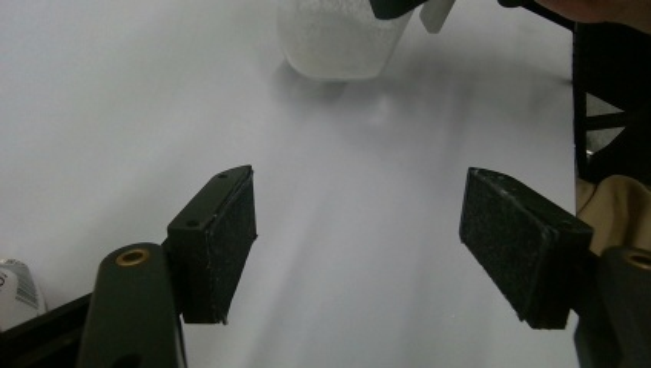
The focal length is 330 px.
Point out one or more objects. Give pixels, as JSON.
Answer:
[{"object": "container", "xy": [343, 37]}]

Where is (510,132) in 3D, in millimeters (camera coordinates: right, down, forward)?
(155, -43, 278)

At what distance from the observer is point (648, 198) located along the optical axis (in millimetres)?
290

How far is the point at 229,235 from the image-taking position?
8.0 centimetres

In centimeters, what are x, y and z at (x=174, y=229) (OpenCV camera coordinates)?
(-3.1, 0.9, 6.8)

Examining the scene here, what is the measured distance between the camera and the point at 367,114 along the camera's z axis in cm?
25.4

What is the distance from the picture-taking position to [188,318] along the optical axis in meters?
0.072

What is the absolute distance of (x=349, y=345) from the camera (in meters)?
0.175

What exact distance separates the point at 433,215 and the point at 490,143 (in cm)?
9.2

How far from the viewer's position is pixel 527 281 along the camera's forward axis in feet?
0.250

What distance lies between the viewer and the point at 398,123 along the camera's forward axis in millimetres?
256

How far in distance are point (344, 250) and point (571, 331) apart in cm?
15.2

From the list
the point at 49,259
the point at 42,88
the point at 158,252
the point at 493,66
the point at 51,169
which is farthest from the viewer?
the point at 493,66

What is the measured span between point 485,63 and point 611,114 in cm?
116.1

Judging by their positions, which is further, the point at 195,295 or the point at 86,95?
the point at 86,95

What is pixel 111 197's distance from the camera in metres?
0.185

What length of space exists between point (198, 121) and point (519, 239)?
0.199 metres

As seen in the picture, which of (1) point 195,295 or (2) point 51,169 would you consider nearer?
(1) point 195,295
